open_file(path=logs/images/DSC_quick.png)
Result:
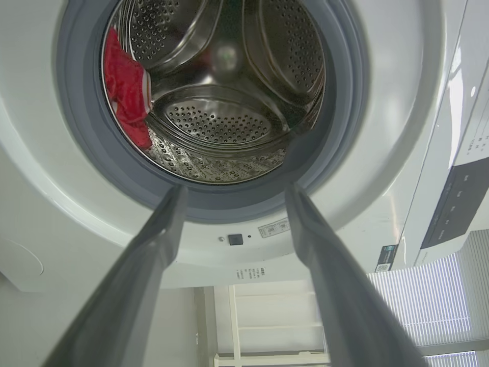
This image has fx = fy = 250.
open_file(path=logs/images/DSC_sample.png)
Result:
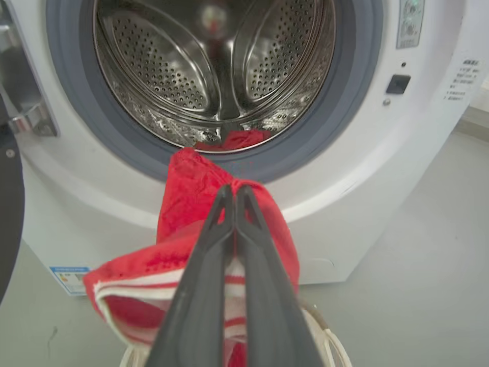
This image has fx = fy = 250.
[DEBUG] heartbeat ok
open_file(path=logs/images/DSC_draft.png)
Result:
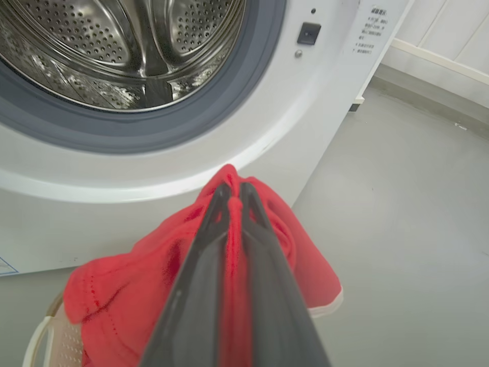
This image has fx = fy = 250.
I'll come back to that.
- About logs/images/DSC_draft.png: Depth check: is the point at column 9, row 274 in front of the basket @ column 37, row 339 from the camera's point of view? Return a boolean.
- false
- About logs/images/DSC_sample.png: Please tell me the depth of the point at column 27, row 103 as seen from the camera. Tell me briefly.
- Close to 257 millimetres.
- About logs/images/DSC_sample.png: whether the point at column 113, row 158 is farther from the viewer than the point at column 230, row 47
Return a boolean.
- false
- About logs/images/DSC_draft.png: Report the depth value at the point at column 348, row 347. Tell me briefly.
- The camera is 517 millimetres from the point at column 348, row 347.
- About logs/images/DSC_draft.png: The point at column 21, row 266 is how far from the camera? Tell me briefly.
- The point at column 21, row 266 sits about 434 millimetres away.
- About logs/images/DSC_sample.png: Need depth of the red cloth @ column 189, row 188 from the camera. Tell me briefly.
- The depth is 328 millimetres.
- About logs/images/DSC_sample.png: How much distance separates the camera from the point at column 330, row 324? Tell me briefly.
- 546 millimetres or so.
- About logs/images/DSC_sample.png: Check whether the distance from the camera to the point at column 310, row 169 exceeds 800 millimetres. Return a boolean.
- false
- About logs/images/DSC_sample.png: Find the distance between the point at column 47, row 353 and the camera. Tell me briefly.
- It's roughly 456 millimetres from the lens.
